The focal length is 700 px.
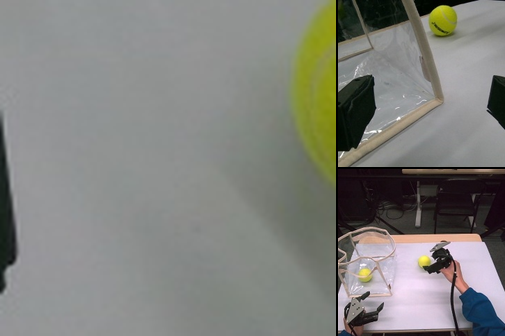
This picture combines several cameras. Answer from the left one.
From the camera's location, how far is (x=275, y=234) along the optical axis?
0.666ft

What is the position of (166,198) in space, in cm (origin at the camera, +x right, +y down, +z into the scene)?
(0.0, 0.9, 21.2)

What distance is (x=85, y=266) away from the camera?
0.682 ft

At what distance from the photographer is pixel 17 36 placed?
0.240 meters

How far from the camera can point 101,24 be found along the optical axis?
0.238 m

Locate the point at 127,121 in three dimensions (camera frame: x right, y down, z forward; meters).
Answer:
(-0.012, -0.015, 0.223)

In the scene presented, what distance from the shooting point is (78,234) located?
0.694 ft

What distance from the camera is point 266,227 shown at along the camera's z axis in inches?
8.04

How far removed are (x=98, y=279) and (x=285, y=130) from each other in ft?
0.227

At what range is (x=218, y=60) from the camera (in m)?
0.227

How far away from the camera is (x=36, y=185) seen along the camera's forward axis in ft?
0.719

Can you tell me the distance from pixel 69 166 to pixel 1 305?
43 mm

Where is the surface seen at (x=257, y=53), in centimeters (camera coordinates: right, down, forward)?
(2.9, -3.8, 22.6)

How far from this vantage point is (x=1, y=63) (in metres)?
0.237
